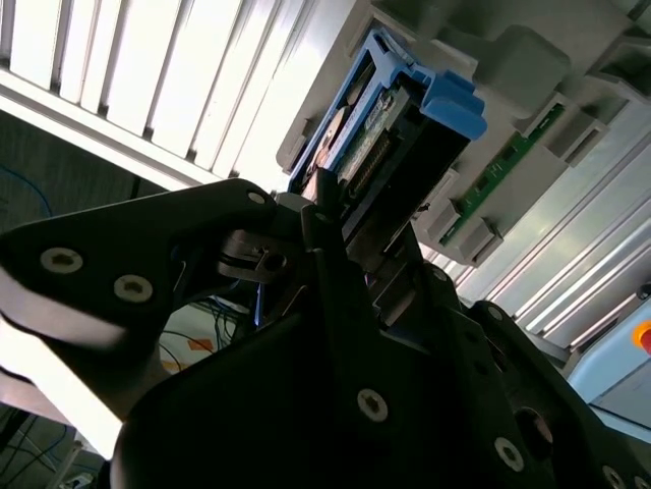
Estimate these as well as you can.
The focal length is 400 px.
please estimate depth for pixel 483,411
In centimeters, please.
Along the camera's viewing axis, pixel 483,411 is 7.4 centimeters out.
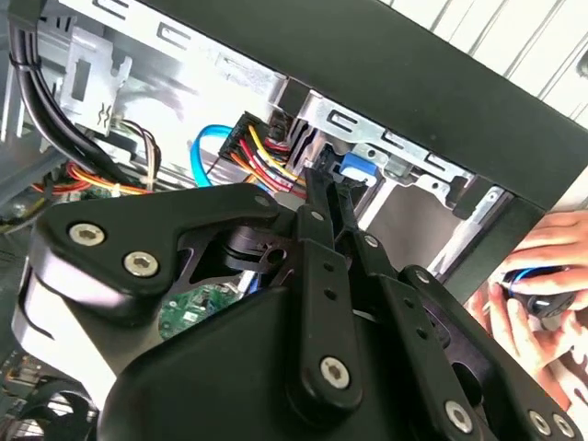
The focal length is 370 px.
please estimate depth for pixel 297,238
In centimeters, please.
Along the camera's viewing axis, pixel 297,238 is 10.5 centimeters out.
